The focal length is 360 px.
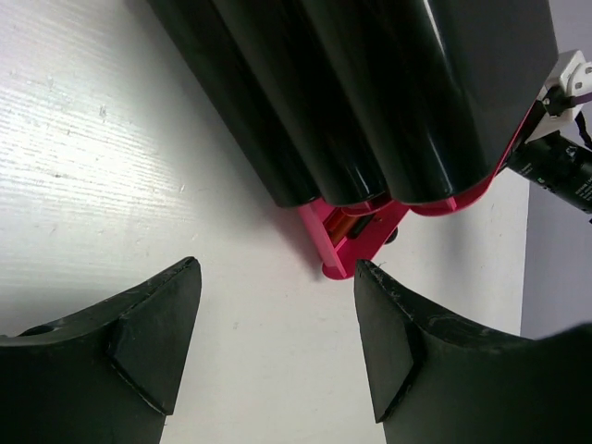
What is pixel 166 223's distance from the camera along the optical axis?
268 millimetres

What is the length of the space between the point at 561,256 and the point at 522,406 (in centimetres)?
84.0

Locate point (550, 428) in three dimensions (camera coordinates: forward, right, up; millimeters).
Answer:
(42, 30, -24)

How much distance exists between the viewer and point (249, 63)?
21.7 centimetres

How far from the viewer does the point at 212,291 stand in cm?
29.2

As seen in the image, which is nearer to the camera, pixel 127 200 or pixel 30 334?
pixel 30 334

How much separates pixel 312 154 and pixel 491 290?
1.750 ft

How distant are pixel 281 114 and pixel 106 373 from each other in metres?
0.186

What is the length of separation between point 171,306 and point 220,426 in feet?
0.759

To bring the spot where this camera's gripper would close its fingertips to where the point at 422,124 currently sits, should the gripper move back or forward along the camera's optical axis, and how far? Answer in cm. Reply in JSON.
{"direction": "forward", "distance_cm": 2.4}

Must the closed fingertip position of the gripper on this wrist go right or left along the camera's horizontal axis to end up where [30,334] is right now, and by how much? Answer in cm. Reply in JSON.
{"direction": "left", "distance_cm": 5.2}

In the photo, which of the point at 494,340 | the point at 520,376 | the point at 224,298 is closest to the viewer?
the point at 520,376

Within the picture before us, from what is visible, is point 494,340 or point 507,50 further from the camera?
point 507,50

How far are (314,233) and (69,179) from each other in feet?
0.637

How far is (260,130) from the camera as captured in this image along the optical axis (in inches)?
9.98

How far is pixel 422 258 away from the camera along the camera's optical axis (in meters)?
0.485

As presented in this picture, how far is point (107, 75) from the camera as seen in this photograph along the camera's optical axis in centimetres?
24.1

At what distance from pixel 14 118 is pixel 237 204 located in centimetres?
15.8

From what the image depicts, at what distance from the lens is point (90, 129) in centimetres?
23.5

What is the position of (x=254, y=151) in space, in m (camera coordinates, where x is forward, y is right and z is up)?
(0.268, -0.025, 0.055)

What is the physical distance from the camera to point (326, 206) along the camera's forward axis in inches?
13.87

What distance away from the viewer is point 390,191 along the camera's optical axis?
21.2 centimetres

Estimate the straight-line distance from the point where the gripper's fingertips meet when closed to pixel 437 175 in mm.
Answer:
98

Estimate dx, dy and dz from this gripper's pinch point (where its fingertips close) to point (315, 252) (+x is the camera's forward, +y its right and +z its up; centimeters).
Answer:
(21.3, 3.2, -1.1)

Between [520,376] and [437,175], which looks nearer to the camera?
[520,376]

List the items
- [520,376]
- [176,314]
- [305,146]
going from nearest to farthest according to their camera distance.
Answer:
1. [520,376]
2. [176,314]
3. [305,146]

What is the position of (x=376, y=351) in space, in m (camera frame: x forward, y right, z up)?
(0.110, 0.027, -0.038)
